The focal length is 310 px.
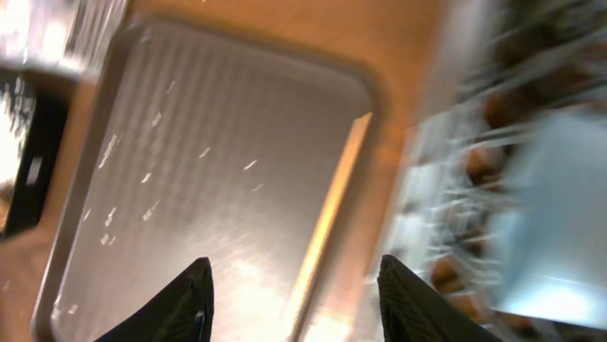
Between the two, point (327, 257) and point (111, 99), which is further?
point (111, 99)

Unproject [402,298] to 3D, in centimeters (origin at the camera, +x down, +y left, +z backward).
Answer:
(3.3, -2.6, -7.9)

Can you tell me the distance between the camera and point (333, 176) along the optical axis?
31.5 cm

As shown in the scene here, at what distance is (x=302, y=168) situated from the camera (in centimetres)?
31.9

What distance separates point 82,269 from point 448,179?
16.25 inches

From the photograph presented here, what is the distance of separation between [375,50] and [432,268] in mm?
224

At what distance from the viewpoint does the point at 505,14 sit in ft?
0.918

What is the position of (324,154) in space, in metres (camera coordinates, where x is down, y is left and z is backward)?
(-0.015, -0.025, -0.316)

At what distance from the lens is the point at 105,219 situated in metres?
0.349

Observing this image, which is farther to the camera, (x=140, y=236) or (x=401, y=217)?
(x=140, y=236)

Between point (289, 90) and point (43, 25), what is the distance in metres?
0.224

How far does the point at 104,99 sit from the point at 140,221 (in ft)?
0.473

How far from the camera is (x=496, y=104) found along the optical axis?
0.287 metres

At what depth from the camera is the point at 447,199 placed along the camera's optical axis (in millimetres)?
290

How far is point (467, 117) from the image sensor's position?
289 mm

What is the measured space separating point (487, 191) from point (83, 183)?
42.9 centimetres

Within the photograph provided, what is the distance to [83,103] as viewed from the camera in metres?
0.353

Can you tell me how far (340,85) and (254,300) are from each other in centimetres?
24.2

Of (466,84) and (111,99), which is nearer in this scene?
(466,84)

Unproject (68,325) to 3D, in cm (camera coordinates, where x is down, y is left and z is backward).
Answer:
(18.3, 27.2, -35.7)

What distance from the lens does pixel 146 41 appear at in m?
0.340
